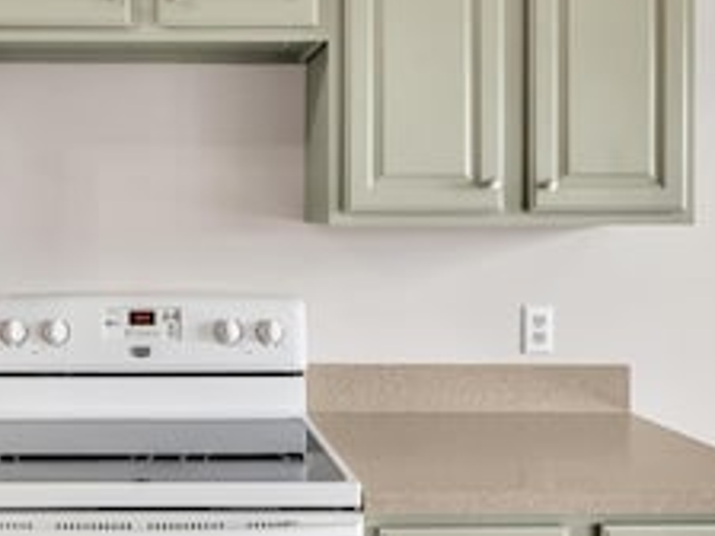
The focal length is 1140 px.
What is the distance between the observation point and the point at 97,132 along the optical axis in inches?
104

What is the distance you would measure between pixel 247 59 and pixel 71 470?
1077 millimetres

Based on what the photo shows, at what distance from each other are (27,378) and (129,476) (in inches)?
22.1

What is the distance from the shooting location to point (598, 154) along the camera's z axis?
2.48m

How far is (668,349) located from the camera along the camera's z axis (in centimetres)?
292

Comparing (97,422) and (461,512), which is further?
(97,422)

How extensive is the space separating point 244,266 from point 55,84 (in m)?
0.63

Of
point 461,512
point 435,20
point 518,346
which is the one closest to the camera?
point 461,512

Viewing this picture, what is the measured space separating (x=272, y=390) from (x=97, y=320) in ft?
1.39

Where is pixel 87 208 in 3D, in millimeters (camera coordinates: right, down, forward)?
(-642, -140, 2655)

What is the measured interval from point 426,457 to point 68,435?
726mm

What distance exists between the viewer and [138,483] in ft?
6.45

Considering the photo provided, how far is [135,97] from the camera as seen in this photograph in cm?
267

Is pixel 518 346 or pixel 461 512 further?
pixel 518 346

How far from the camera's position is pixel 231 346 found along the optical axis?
255cm

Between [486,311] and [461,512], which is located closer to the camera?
[461,512]

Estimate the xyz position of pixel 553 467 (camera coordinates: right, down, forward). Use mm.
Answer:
(354, 372, 2246)

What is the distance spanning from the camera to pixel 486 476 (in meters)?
2.13

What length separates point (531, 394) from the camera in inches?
112

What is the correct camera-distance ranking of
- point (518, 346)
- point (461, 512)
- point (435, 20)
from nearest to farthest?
1. point (461, 512)
2. point (435, 20)
3. point (518, 346)

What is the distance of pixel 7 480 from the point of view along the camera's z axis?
1.96m

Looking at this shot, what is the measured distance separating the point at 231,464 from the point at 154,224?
0.74 metres

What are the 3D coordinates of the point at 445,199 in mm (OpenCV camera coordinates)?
(172, -143, 2434)
